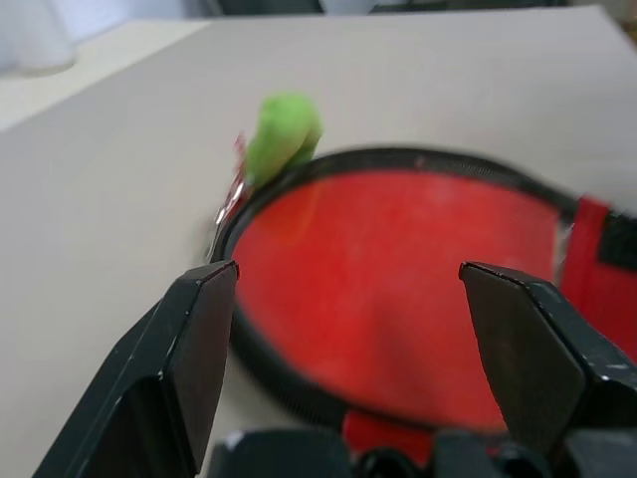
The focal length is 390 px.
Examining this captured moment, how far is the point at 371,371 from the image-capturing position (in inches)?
5.30

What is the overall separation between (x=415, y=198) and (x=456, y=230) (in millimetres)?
30

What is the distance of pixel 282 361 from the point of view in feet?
0.46

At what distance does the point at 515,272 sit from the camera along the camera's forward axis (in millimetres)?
85

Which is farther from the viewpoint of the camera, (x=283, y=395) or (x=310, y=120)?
(x=310, y=120)

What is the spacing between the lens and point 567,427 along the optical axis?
0.06m

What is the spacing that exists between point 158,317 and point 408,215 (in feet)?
0.53

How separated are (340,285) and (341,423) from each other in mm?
65

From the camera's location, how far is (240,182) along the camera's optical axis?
21.3 centimetres

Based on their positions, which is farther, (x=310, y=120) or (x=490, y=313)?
(x=310, y=120)

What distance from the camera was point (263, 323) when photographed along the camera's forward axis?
0.16m

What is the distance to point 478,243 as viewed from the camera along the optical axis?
0.19m

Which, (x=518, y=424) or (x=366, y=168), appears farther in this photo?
(x=366, y=168)

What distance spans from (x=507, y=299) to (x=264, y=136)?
0.14 metres

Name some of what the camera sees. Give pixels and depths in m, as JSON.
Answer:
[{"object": "case", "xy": [398, 280], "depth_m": 0.174}]

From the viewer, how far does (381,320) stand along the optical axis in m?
0.16

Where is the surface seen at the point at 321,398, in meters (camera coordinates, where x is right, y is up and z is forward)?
(0.001, -0.052, 0.128)

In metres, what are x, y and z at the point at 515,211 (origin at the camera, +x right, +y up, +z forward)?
(0.099, 0.015, 0.197)
